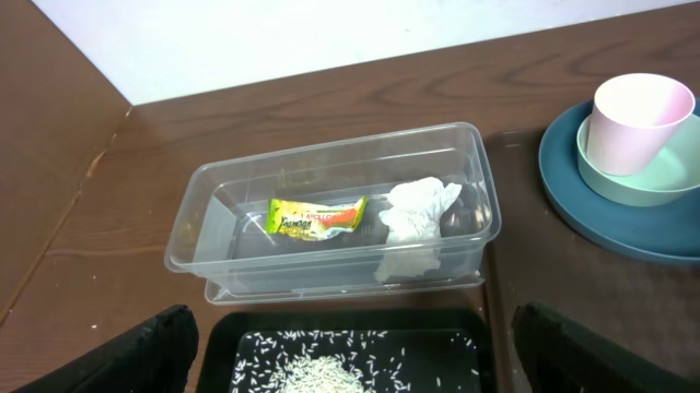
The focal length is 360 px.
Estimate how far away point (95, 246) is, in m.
0.54
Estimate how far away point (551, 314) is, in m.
0.08
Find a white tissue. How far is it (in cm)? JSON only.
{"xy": [421, 198], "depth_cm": 39.5}
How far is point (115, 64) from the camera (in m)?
0.67
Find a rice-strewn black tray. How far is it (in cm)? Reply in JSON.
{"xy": [427, 337], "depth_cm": 34.3}
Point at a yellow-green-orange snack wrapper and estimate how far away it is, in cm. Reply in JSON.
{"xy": [307, 222], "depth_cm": 42.6}
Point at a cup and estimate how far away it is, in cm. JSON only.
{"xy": [642, 102], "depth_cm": 33.6}
